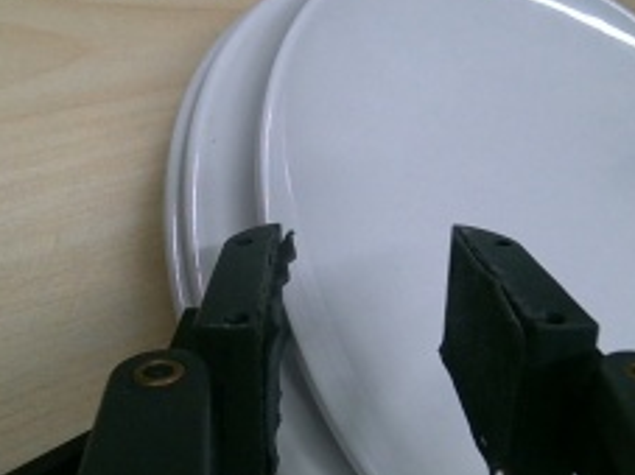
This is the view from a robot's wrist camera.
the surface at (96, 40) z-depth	0.155 meters.
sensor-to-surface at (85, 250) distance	0.129 meters.
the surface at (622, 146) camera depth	0.208 meters.
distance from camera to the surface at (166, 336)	0.129 meters.
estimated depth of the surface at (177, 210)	0.110 meters.
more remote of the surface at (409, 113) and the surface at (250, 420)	The surface at (409, 113).
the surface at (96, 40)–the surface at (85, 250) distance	0.059 meters.
